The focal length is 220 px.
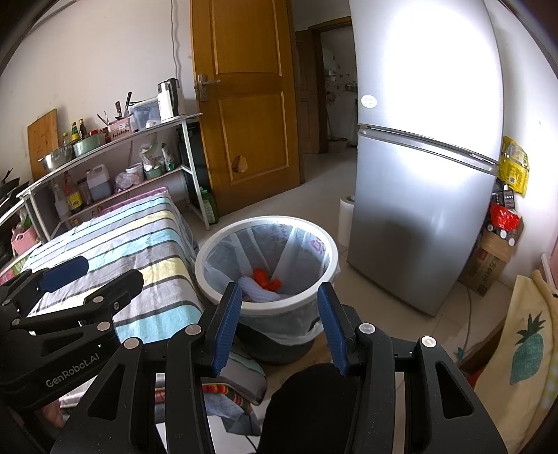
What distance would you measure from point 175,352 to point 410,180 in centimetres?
68.7

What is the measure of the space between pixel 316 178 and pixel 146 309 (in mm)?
1972

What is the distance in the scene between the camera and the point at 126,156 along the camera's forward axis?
1.168m

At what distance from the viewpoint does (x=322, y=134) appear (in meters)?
2.812

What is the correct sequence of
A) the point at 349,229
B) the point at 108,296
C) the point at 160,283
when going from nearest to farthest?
the point at 108,296 → the point at 160,283 → the point at 349,229

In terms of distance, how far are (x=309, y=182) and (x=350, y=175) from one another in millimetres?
512

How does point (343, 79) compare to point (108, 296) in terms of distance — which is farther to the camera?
point (343, 79)

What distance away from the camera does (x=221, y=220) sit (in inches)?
56.84

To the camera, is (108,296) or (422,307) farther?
(422,307)

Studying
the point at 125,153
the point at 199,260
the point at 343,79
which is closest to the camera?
the point at 199,260

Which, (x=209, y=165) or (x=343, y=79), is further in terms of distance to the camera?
(x=343, y=79)

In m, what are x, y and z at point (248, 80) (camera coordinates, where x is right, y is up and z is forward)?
(-0.194, 1.030, 1.159)

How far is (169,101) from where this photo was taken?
836 mm

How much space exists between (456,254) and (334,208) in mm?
1032

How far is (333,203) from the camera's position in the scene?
1.547 meters

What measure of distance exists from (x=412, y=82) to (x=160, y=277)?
736mm

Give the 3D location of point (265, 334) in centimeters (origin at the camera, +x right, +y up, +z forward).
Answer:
(-1.9, -15.7, 31.6)

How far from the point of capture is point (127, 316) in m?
0.204

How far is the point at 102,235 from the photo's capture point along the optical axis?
1.274 feet

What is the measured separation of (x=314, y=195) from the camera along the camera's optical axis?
1685mm

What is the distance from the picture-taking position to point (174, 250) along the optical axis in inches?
12.75

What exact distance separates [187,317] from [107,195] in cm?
136.9

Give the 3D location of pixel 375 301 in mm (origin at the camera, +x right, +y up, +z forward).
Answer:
(399, -270, 779)
